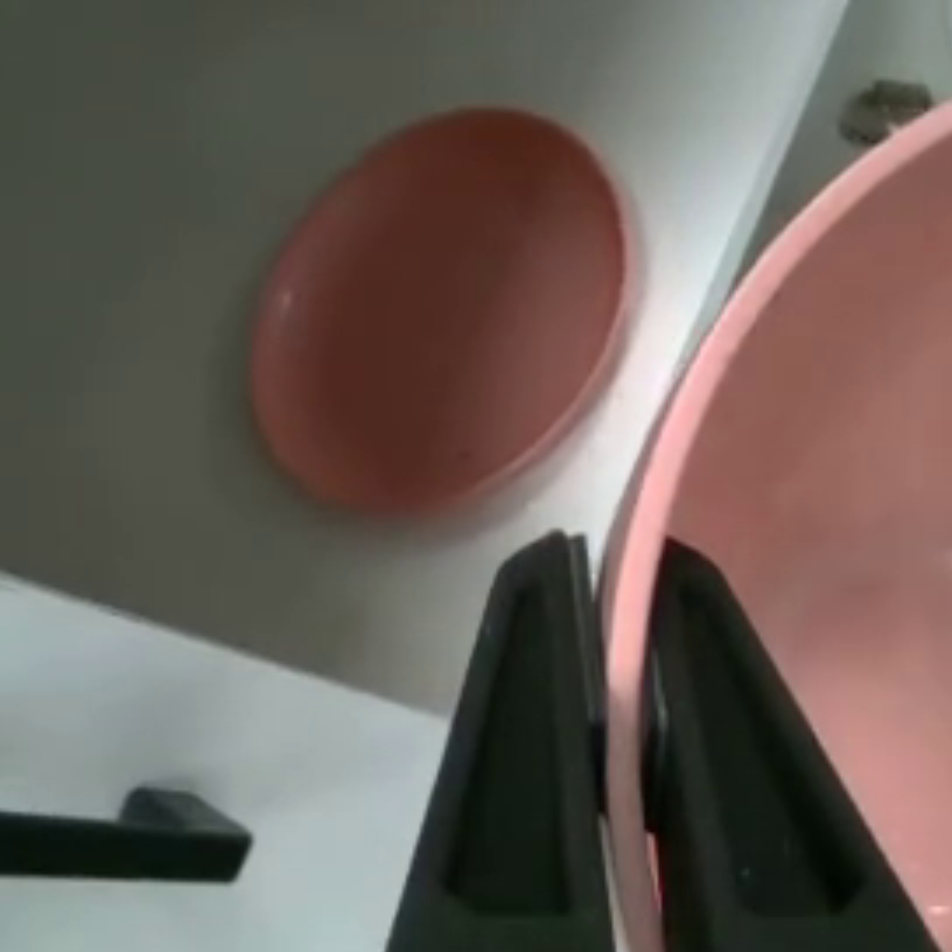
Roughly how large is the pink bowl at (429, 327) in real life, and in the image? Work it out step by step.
Physical size ≈ 16.6 cm
Edge pixels: (286, 471), (597, 159)
Size in pixels = sqrt((597 - 286)^2 + (471 - 159)^2) = 441 px
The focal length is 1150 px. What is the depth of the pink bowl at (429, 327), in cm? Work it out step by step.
Depth = focal length * physical size / size in pixels = 1150 * 16.6 / 441 = 43.3 cm
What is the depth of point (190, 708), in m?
0.232
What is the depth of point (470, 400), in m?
0.425
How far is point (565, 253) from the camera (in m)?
0.424
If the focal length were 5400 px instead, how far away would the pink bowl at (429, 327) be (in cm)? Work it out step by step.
Depth = focal length * physical size / size in pixels = 5400 * 16.6 / 441 = 203.3 cm
